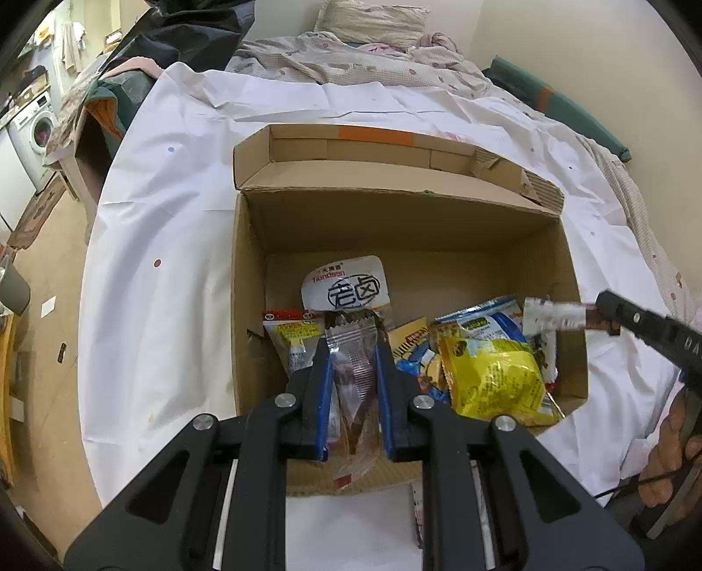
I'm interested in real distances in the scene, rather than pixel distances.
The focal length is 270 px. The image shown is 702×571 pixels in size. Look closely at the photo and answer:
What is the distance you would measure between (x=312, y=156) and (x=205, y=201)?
0.157m

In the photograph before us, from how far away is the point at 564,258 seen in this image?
0.201 metres

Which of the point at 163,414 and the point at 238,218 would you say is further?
the point at 163,414

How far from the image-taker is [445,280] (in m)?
0.272

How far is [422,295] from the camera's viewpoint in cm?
26.2

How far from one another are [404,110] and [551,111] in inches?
34.51

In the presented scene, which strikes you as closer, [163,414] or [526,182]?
[163,414]

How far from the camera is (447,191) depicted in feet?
0.591

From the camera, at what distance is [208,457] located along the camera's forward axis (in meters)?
0.052

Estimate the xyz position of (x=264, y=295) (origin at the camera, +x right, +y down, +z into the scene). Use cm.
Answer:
(-7.8, 1.3, 23.0)

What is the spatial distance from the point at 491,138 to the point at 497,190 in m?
0.427

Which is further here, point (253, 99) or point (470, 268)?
point (253, 99)

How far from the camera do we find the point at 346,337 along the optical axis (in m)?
0.117

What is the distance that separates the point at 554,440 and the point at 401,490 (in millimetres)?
197

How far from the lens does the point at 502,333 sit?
220 mm

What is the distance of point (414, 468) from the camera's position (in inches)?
5.42

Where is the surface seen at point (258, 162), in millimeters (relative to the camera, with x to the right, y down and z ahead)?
(-82, -104, 210)

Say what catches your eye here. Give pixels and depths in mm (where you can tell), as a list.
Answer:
- open cardboard box (250, 281)
- yellow bag (492, 378): 162 mm
- clear packet (356, 378)
